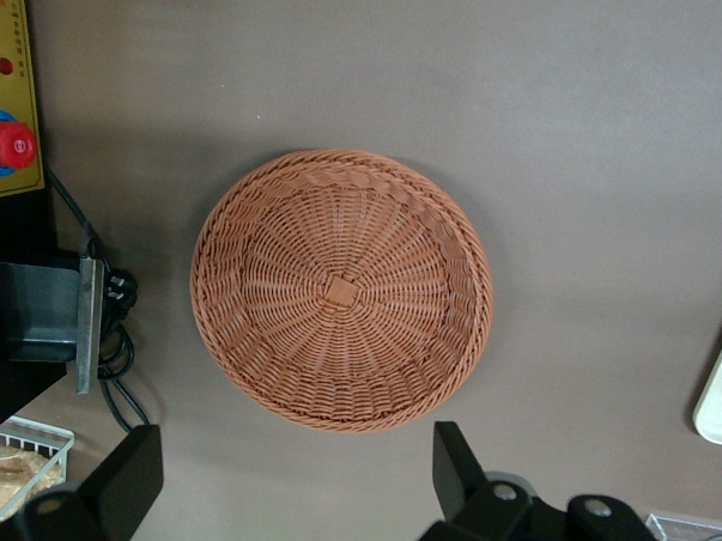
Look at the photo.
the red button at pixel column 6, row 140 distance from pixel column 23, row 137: 17 mm
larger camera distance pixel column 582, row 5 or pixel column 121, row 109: pixel column 121, row 109
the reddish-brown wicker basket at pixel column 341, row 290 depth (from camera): 485 mm
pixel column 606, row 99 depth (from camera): 412 mm
